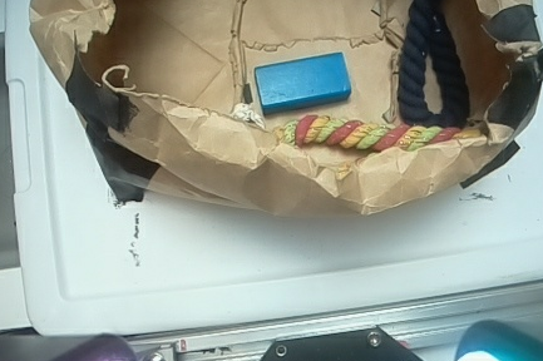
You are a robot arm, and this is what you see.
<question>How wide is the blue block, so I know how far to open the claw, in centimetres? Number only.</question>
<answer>3.2</answer>
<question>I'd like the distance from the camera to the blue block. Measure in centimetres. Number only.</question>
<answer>27.7</answer>
